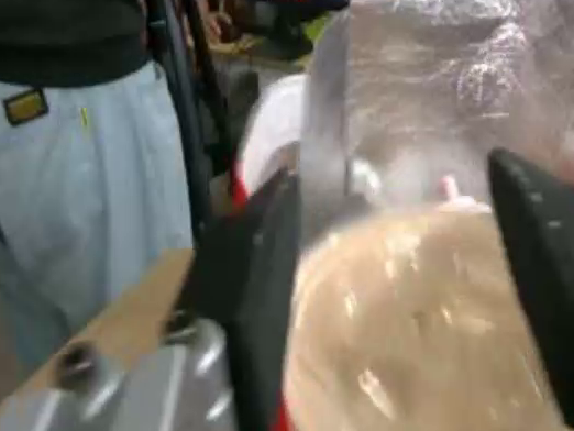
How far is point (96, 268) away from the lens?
77.9 centimetres

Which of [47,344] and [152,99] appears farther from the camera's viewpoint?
[47,344]

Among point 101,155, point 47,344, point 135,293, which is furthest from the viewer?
point 47,344

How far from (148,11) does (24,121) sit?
0.266 meters

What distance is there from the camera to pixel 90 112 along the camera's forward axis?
2.362 feet

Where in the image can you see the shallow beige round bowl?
(418,373)

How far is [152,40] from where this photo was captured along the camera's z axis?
2.905ft

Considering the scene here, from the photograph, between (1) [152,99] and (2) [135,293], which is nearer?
(2) [135,293]

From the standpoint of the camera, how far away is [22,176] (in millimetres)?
700

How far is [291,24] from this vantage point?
4.389 ft

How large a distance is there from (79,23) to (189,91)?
0.820 ft

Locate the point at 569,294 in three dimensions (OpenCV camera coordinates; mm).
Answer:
(46, 10, 84)

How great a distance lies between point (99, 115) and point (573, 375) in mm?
715

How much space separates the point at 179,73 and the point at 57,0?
0.812 feet

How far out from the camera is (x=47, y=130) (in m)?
0.698

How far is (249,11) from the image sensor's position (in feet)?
4.426

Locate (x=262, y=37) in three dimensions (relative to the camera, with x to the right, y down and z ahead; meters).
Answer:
(-0.063, -0.345, 1.380)

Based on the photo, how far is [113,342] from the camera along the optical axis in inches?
22.41
